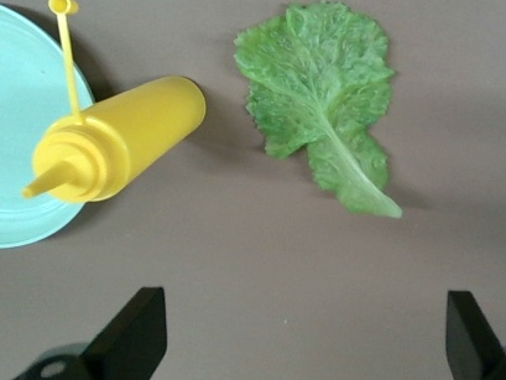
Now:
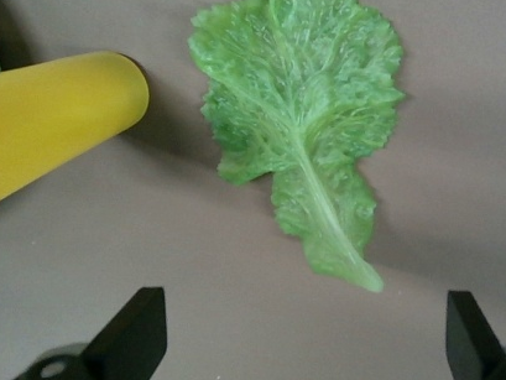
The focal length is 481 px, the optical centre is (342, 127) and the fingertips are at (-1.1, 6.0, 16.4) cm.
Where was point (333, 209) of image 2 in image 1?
[356, 162]
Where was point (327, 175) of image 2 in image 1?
[347, 139]
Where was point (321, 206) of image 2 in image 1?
[347, 161]
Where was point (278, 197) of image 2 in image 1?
[314, 162]
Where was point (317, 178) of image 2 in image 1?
[341, 142]
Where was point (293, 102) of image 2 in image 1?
[315, 89]
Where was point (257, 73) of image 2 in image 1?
[286, 72]
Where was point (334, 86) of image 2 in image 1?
[343, 72]
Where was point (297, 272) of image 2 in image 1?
[334, 222]
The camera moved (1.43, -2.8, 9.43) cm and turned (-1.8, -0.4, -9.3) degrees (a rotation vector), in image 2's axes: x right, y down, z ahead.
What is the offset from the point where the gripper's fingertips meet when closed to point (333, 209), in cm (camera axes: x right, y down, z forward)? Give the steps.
Same point in image 1: (356, 162)
Lens distortion: small
Without the rotation = (356, 162) rotated by (1.8, 0.4, 9.3) degrees = (355, 149)
Disparity in y = 149 - 209 = -60 px
Pixels from centre = 149 - 127 = 22 px
Depth = (focal length · move down - pixels from centre · move ahead) / disparity = (481 · (-2.8) - 22 · 9.43) / (-60) = (-1346.8 - 207.46) / (-60) = -1554.26 / (-60) = 25.9 cm
Right of the camera = (x - centre x) · depth / focal length = (333 - 342) · 25.9 / 481 = -0.5 cm
Down from the camera = (y - centre y) · depth / focal length = (209 - 127) · 25.9 / 481 = 4.4 cm
From the fingertips = (right, down, depth) - fingertips = (-0.5, 4.4, 25.9) - (-1.1, 6.0, 16.4) = (0.6, -1.6, 9.5) cm
Is that point where the fingertips would close? no
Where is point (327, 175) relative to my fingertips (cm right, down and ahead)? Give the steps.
Same point in image 1: (347, 139)
Lens distortion: small
Without the rotation = (347, 139) rotated by (1.8, 0.4, 9.3) degrees = (350, 125)
Disparity in y = 125 - 175 = -50 px
Pixels from centre = 125 - 127 = -2 px
Depth = (focal length · move down - pixels from centre · move ahead) / disparity = (481 · (-2.8) - (-2) · 9.43) / (-50) = (-1346.8 - (-18.86)) / (-50) = -1327.94 / (-50) = 26.6 cm
Right of the camera = (x - centre x) · depth / focal length = (327 - 342) · 26.6 / 481 = -0.8 cm
Down from the camera = (y - centre y) · depth / focal length = (175 - 127) · 26.6 / 481 = 2.7 cm
From the fingertips = (right, down, depth) - fingertips = (-0.8, 2.7, 26.6) - (-1.1, 6.0, 16.4) = (0.3, -3.3, 10.2) cm
Is that point where the fingertips would close? no
